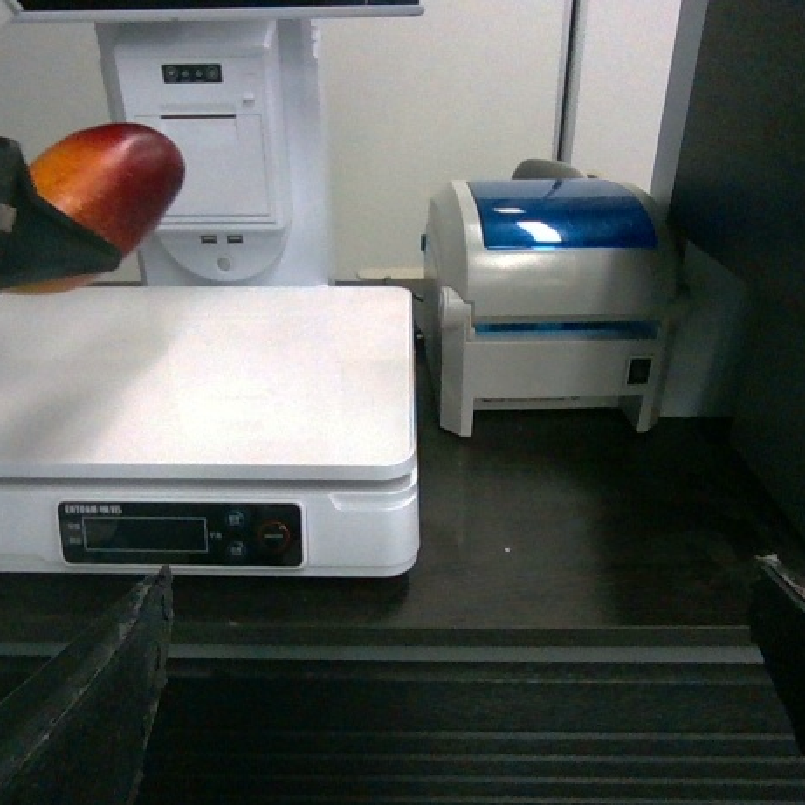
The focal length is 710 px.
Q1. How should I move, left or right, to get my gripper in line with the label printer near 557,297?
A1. Right.

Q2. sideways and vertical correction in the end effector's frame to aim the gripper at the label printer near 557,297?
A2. 0.108 meters right / 0.098 meters down.

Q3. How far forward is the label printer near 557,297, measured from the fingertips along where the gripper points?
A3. Roughly 0.413 meters.

